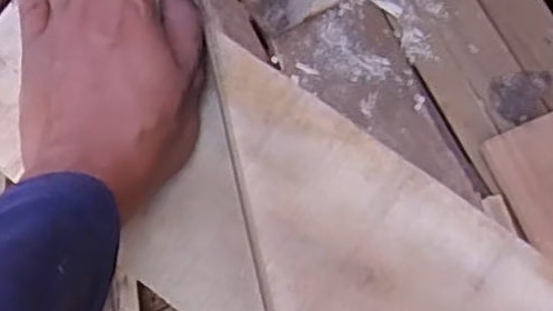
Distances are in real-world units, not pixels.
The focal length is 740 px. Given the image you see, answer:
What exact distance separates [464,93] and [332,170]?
2.866ft

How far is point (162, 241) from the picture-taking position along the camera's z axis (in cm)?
35.2

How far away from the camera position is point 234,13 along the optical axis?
119.9 centimetres

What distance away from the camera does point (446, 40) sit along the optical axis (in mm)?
1201

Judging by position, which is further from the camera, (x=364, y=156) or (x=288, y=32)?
(x=288, y=32)

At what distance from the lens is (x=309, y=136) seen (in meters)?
0.36

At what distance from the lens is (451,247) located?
350 mm

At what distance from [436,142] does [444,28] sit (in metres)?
0.19

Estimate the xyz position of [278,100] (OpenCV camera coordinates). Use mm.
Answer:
(1, -27, 367)

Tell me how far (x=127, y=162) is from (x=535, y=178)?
93.7 cm

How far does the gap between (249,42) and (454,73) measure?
333 mm

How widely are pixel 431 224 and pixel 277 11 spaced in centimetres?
88.7

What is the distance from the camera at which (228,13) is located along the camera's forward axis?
3.940 feet

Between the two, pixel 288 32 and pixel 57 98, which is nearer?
pixel 57 98

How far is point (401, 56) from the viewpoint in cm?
120.1

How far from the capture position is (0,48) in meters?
0.37

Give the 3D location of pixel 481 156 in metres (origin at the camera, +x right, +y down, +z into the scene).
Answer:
(0.316, 0.001, 1.153)

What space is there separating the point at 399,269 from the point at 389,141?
84.3 centimetres

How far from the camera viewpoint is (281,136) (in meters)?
0.36

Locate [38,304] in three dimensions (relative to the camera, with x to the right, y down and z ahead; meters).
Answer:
(-0.078, 0.049, 0.244)

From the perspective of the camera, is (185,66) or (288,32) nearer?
(185,66)
